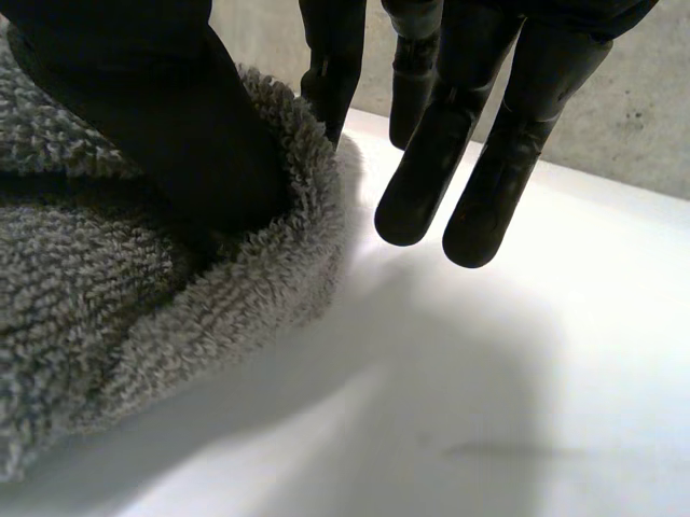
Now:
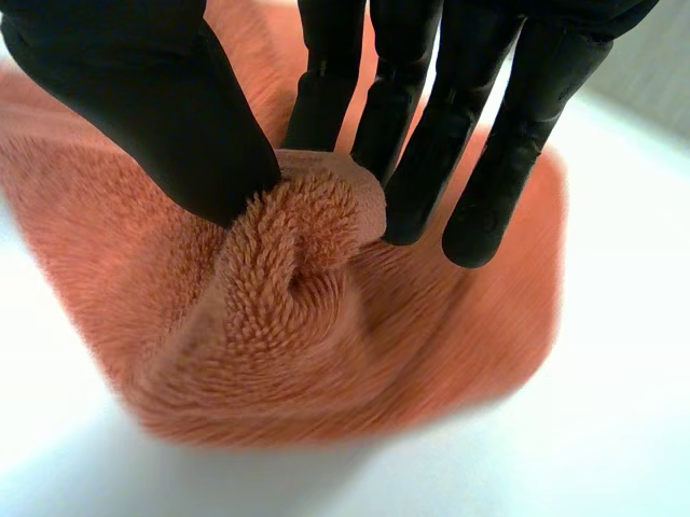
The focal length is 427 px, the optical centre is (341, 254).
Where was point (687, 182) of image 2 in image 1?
[599, 234]
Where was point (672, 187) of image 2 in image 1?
[574, 244]
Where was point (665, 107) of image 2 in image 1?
[580, 156]
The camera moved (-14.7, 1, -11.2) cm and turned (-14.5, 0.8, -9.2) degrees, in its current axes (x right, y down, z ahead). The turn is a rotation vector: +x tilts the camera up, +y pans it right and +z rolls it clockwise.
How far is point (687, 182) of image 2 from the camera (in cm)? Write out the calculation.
Same point in image 1: (599, 234)
Lens distortion: small
With the camera's turn undone = (599, 234) rotated by (14.5, -0.8, 9.2) degrees = (608, 166)
Parallax in x = 608 - 687 = -79 px
Pixels from centre = 608 - 341 = 267 px
Depth = (focal length * move right - pixels from centre * move ahead) / parallax = (427 * (-14.7) - 267 * (-11.2)) / (-79) = (-6276.9 - (-2990.4)) / (-79) = -3286.5 / (-79) = 41.6 cm
